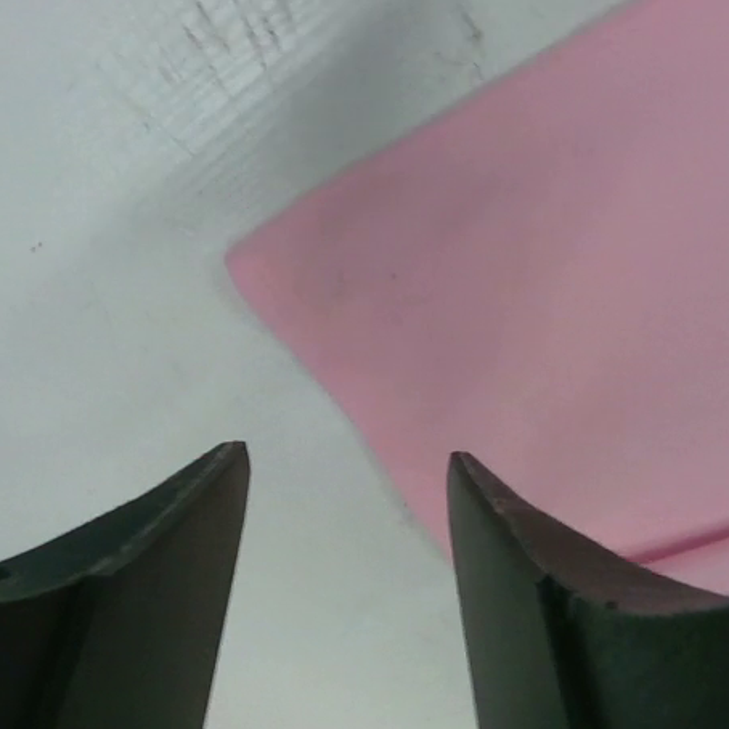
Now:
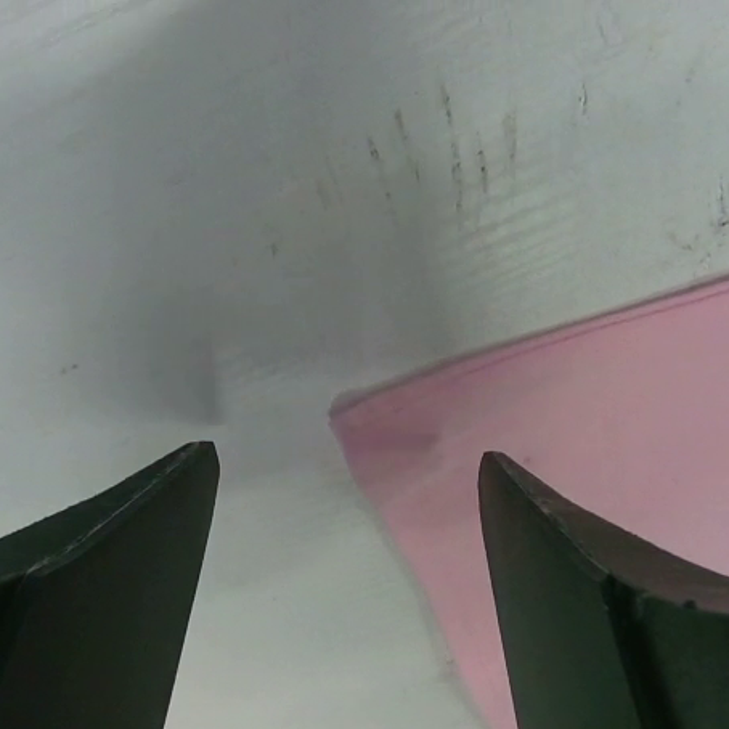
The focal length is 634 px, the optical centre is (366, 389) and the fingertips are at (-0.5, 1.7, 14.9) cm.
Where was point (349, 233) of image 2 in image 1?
[194, 103]
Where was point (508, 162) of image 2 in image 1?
[288, 22]
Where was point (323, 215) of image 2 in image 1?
[172, 93]
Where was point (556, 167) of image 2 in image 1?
[325, 18]
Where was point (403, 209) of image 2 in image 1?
[226, 77]
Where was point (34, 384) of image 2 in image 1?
[17, 263]
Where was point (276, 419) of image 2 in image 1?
[189, 271]
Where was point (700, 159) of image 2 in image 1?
out of view
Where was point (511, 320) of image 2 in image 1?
[339, 150]
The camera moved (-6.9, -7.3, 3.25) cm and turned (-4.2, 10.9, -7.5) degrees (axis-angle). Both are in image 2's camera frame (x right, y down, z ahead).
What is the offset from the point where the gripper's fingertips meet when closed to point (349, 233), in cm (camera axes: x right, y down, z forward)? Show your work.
In image 1: (194, 103)
Lens distortion: small
Without the rotation = (194, 103) rotated by (4.2, -10.9, 7.5) degrees = (94, -9)
Disparity in x = 94 - 349 = -255 px
Pixels from centre = 94 - 366 = -272 px
Depth = (focal length * move right - pixels from centre * move ahead) / disparity = (634 * (-6.9) - (-272) * 3.25) / (-255) = (-4374.6 - (-884)) / (-255) = -3490.6 / (-255) = 13.7 cm
Right of the camera = (x - centre x) * depth / focal length = (349 - 366) * 13.7 / 634 = -0.4 cm
Down from the camera = (y - centre y) * depth / focal length = (233 - 389) * 13.7 / 634 = -3.4 cm
Offset = (right, down, depth) - fingertips = (-0.4, -3.4, 13.7) - (-0.5, 1.7, 14.9) = (0.1, -5.1, -1.2) cm
Would the fingertips close on that exact spot? no
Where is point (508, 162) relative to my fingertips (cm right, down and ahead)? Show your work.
In image 1: (288, 22)
Lens distortion: small
Without the rotation = (288, 22) rotated by (4.2, -10.9, 7.5) degrees = (212, -74)
Disparity in x = 212 - 508 = -296 px
Pixels from centre = 212 - 366 = -154 px
Depth = (focal length * move right - pixels from centre * move ahead) / disparity = (634 * (-6.9) - (-154) * 3.25) / (-296) = (-4374.6 - (-500.5)) / (-296) = -3874.1 / (-296) = 13.1 cm
Right of the camera = (x - centre x) * depth / focal length = (508 - 366) * 13.1 / 634 = 2.9 cm
Down from the camera = (y - centre y) * depth / focal length = (162 - 389) * 13.1 / 634 = -4.7 cm
Offset = (right, down, depth) - fingertips = (2.9, -4.7, 13.1) - (-0.5, 1.7, 14.9) = (3.4, -6.4, -1.8) cm
Would the fingertips close on that exact spot? no
